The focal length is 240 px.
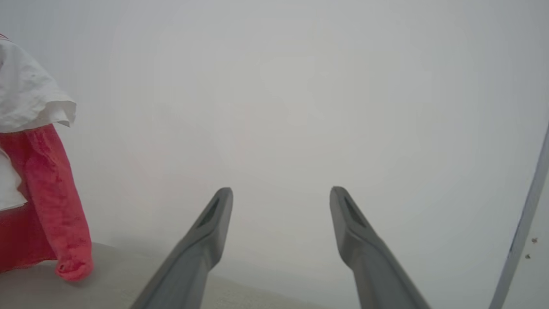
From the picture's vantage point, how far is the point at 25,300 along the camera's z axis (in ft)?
1.212

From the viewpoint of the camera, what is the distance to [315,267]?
0.539 metres

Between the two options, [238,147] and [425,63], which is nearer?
[425,63]

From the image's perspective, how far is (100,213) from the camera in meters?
0.656

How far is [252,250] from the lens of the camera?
569 millimetres

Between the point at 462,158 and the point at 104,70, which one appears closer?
the point at 462,158

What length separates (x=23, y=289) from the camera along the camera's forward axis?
0.393 metres

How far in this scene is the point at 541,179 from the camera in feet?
1.381

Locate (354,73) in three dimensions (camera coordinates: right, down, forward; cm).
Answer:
(15.6, -15.8, 47.2)

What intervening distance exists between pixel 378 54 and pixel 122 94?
1.946ft

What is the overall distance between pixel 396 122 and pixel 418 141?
2.14 inches

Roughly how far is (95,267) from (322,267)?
1.530 feet

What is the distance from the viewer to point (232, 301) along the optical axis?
0.429m

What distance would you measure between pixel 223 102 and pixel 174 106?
0.408 ft

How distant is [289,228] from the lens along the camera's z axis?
0.541 meters

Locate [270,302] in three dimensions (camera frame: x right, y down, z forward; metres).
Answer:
(-0.008, 0.267, 0.437)

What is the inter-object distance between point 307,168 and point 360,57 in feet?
0.800

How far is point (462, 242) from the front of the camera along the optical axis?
0.464 m

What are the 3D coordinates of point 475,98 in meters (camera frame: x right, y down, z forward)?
(0.365, -0.102, 0.429)

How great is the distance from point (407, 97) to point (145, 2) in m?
0.615

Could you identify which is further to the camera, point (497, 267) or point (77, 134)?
point (77, 134)
